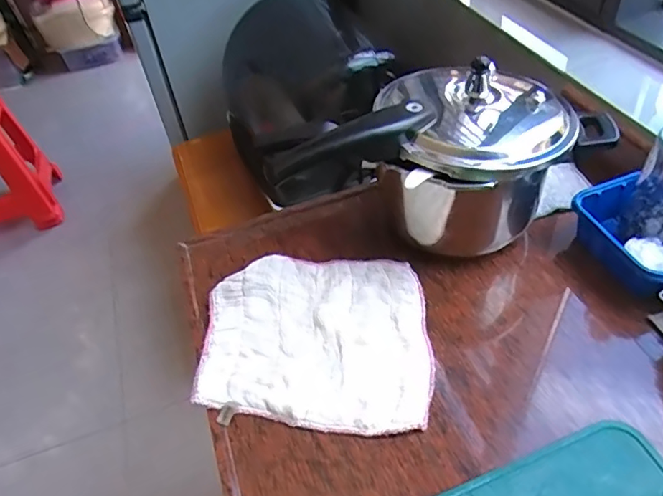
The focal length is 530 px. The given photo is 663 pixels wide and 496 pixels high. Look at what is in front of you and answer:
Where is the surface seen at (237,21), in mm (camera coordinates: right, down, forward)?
(-225, -539, 1258)

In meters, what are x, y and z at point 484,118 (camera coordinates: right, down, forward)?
(0.216, -0.183, 0.745)

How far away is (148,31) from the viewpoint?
130.0 centimetres

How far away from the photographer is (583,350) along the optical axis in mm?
553

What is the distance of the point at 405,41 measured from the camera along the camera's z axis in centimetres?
137.0

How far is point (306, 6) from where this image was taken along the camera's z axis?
1304 mm

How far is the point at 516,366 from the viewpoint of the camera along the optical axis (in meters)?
0.545

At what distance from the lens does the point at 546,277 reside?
2.100 ft

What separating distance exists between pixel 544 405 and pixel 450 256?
208 millimetres

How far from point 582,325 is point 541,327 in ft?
0.149

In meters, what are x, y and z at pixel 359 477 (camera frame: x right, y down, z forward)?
(0.026, 0.213, 0.490)

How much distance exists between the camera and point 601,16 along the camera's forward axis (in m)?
0.814

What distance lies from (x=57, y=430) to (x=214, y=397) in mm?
1613

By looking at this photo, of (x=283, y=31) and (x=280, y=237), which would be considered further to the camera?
(x=283, y=31)

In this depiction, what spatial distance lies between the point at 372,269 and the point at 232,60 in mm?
899

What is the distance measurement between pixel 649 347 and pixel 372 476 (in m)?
0.356

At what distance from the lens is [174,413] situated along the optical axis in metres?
1.447

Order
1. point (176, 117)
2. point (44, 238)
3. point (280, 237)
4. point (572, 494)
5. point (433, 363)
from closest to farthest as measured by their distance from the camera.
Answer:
point (572, 494)
point (433, 363)
point (280, 237)
point (176, 117)
point (44, 238)

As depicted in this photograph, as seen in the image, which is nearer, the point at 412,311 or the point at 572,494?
the point at 572,494

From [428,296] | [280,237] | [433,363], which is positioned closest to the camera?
[433,363]

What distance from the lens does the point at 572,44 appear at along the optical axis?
0.885 metres

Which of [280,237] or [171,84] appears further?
[171,84]

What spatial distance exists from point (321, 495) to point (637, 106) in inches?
33.07
